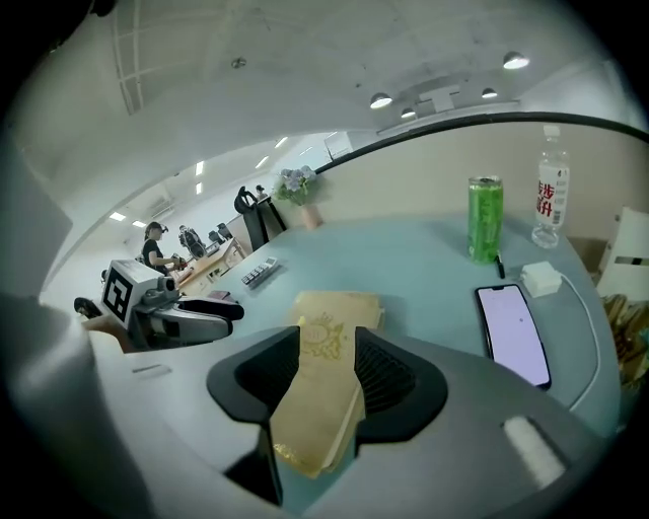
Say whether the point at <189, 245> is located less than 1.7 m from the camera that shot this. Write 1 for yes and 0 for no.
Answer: 0
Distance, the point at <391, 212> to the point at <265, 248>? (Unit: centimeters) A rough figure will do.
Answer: around 67 cm
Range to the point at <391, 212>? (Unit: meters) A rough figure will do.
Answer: around 0.52 m
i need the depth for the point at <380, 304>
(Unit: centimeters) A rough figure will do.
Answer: around 25 cm
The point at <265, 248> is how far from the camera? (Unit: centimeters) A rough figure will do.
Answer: around 83 cm
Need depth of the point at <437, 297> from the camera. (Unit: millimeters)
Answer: around 207 mm
